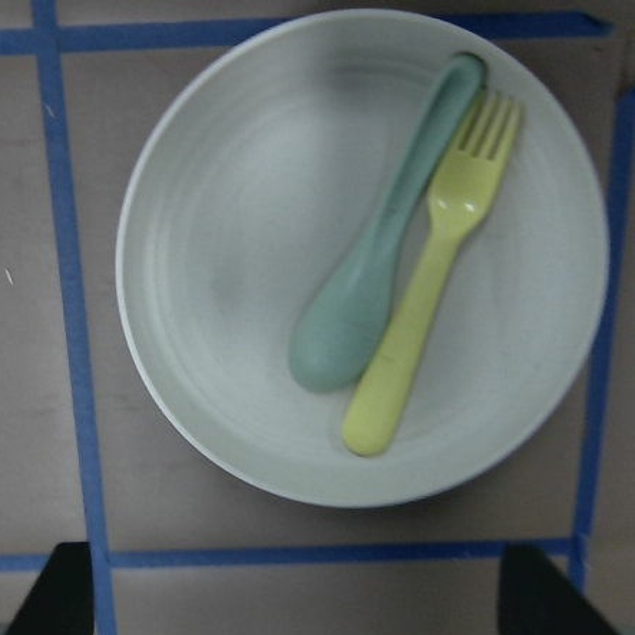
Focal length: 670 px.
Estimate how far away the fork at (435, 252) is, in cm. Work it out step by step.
Actual size: about 16.4 cm
Opposite edges: (352, 450), (502, 97)
Apparent size = sqrt((502 - 352)^2 + (450 - 97)^2) = 384 px
Distance = focal length * actual size / apparent size = 670 * 16.4 / 384 = 28.6 cm
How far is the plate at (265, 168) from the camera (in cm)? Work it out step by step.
Actual size: about 20.4 cm
Opposite edges: (116, 258), (607, 258)
Apparent size = 607 - 116 = 491 px
Distance = focal length * actual size / apparent size = 670 * 20.4 / 491 = 27.8 cm
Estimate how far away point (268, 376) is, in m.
0.315
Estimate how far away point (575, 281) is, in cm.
29.1
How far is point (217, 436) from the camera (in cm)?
31.6
